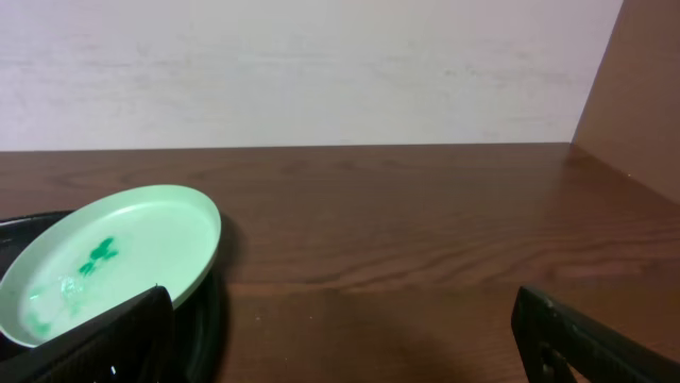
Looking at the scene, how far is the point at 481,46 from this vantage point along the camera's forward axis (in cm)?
54.0

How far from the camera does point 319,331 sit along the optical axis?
0.938 feet

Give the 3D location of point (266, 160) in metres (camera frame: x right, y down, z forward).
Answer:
(-0.113, -0.048, 0.553)

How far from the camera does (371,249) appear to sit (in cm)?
37.5

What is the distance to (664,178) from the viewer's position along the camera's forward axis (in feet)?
1.601

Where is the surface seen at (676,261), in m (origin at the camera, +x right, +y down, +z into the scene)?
(0.363, 0.076, 0.366)

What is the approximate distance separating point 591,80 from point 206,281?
685 millimetres

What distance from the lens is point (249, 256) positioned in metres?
0.360

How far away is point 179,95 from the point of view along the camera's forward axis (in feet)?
1.754

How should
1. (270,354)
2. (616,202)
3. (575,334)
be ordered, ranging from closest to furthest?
(575,334) → (270,354) → (616,202)

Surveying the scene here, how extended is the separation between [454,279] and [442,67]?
0.359 m

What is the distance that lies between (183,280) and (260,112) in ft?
1.104

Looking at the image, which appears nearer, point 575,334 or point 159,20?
point 575,334

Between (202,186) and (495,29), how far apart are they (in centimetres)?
49.9

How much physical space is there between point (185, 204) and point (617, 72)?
67.5 cm

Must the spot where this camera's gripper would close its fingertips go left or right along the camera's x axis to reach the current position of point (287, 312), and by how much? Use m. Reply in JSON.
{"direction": "left", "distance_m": 0.043}

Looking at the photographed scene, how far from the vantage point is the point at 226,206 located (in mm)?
438

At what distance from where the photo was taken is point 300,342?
10.90 inches

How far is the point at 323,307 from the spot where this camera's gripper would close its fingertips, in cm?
22.3

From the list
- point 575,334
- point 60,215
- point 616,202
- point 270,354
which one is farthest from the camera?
point 616,202

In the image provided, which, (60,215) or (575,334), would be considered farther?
(60,215)

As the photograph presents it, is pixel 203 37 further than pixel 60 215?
Yes

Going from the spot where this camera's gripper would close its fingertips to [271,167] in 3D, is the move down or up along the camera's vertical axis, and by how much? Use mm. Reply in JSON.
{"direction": "up", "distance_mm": 70}

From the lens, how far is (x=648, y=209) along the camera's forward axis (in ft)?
1.487

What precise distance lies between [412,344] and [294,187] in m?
0.268

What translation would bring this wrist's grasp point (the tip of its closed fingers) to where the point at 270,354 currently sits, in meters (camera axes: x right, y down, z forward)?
(-0.052, 0.093, 0.172)

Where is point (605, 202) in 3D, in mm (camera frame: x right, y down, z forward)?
(365, 17, 464)
